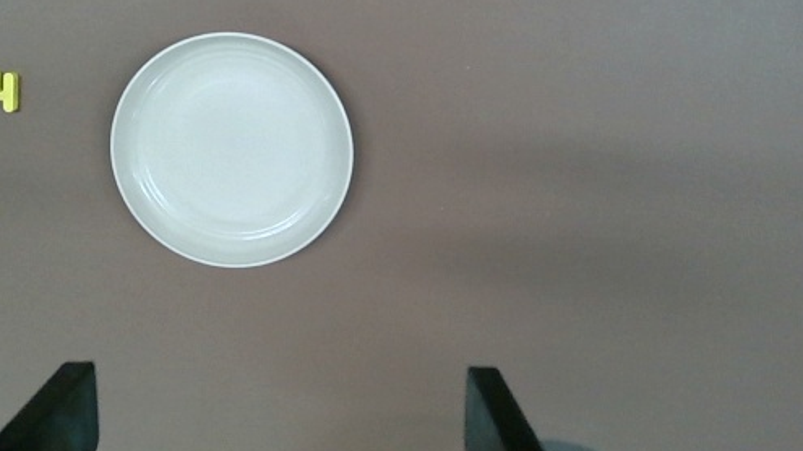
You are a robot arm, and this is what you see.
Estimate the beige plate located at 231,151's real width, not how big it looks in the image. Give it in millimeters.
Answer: Approximately 200 millimeters.
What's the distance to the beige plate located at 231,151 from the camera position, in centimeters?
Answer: Approximately 53.4 centimeters.
